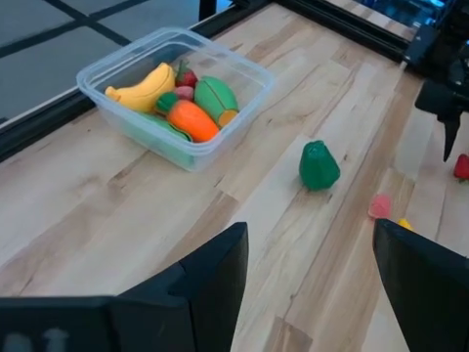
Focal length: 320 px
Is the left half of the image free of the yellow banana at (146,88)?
no
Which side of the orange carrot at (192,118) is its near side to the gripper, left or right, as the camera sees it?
right
